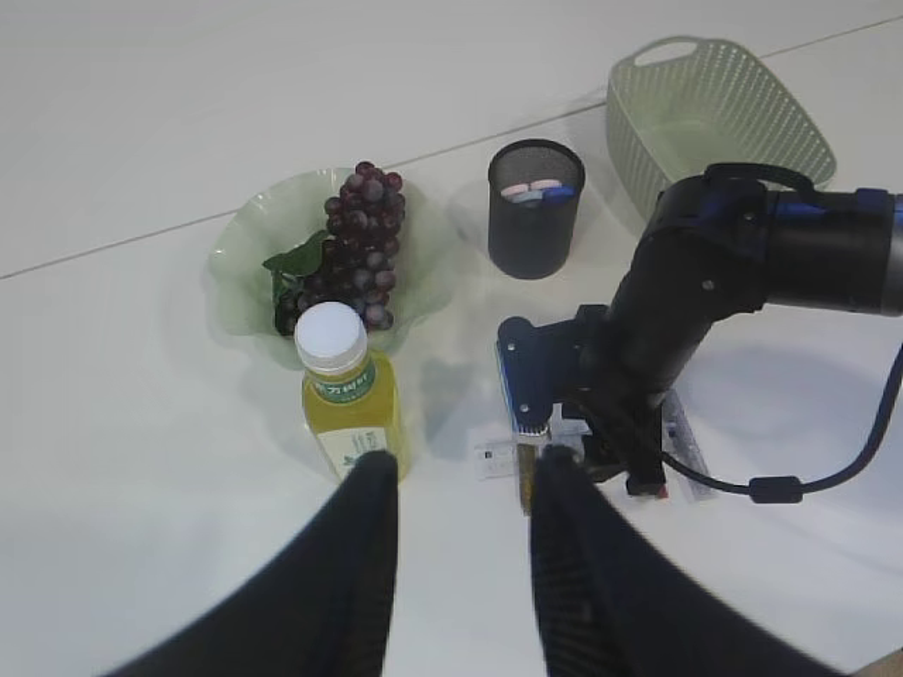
Q: How far away from the viewer does the bottle sit? (in cm) Reply in plain English.
A: From the look of it, the bottle is 42.9 cm from the camera.
Q: If I wanted my jaws lined up with the bottle, how far would I slide sideways? (in cm) Reply in plain English.
A: Laterally, the bottle lies away from the gripper tips by 6.8 cm to the left.
